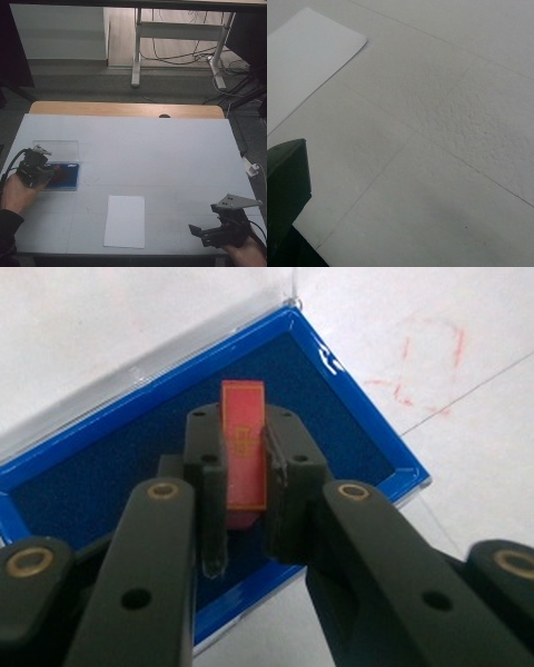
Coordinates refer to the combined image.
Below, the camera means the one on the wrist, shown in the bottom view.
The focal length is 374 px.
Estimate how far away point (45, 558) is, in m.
0.064
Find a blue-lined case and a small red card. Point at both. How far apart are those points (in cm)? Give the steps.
Blue-lined case: at (107, 491), depth ~ 12.5 cm
Small red card: at (244, 451), depth ~ 10.2 cm
Offset in the image plane ~ 4.6 cm
Depth offset = 12.5 - 10.2 = 2.3 cm
Distance = sqrt(offset in the image plane**2 + depth offset**2) = sqrt(4.6**2 + 2.3**2) = 5.1 cm
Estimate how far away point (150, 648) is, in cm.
4.6
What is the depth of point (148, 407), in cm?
13.2
